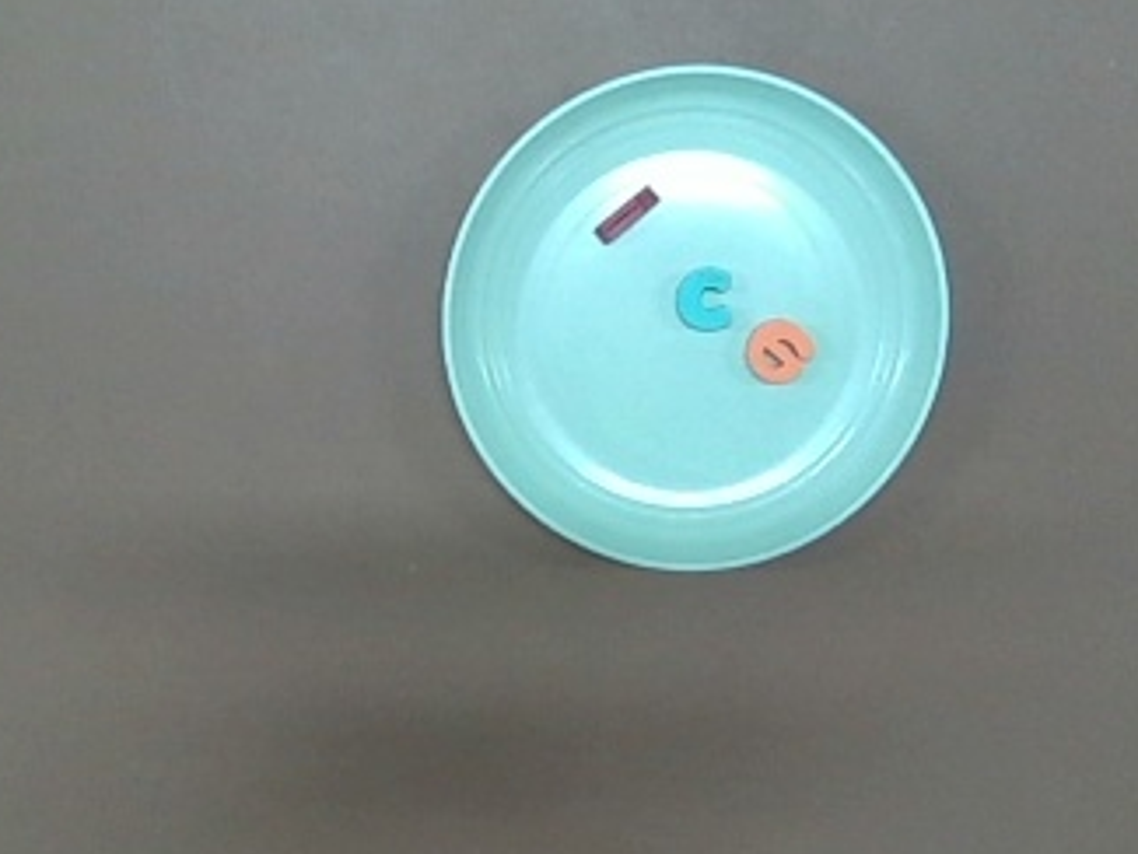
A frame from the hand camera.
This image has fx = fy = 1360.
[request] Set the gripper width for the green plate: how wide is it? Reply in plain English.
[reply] Maybe 19.7 cm.
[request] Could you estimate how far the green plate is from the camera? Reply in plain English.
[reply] The depth is 55.2 cm.
